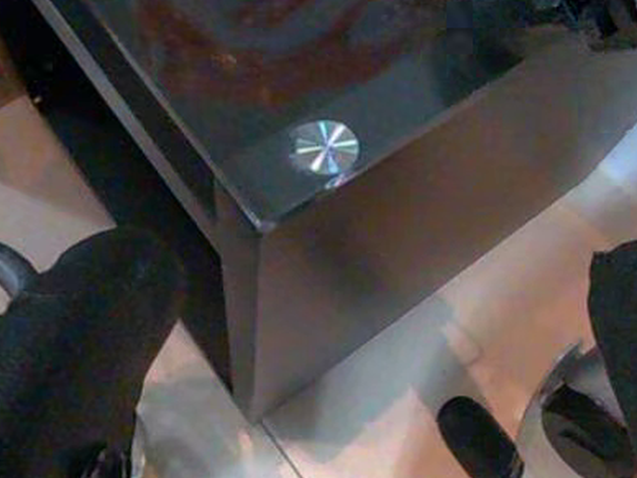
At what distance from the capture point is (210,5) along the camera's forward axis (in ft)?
1.124

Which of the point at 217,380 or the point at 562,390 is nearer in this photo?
the point at 562,390

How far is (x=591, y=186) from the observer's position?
85.0cm

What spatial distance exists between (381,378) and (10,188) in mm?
510

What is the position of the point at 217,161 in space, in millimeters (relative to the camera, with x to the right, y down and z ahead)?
(-47, -36, 309)

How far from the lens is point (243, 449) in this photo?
72.8cm

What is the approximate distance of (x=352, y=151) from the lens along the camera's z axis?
0.312 metres

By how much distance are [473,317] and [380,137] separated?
0.523 metres

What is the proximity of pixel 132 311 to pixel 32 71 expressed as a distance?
2.761 feet

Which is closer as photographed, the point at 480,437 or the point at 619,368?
the point at 619,368

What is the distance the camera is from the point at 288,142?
31.4 cm

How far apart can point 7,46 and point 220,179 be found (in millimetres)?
616

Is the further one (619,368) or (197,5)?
(197,5)

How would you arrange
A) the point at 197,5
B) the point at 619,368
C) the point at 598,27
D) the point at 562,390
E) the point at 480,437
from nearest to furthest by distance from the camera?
the point at 619,368 → the point at 598,27 → the point at 197,5 → the point at 562,390 → the point at 480,437

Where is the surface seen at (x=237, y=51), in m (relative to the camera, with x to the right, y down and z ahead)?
(-0.041, -0.094, 0.331)

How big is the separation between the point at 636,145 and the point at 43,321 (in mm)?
914

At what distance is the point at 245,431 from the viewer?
73.4 cm

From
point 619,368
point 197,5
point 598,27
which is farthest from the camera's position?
point 197,5

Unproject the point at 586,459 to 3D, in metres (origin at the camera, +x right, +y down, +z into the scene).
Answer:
(0.177, 0.145, 0.440)

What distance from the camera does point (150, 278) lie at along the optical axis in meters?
0.091

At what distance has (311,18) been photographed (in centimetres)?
33.4

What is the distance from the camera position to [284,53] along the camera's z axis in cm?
32.9

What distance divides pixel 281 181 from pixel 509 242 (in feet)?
1.895
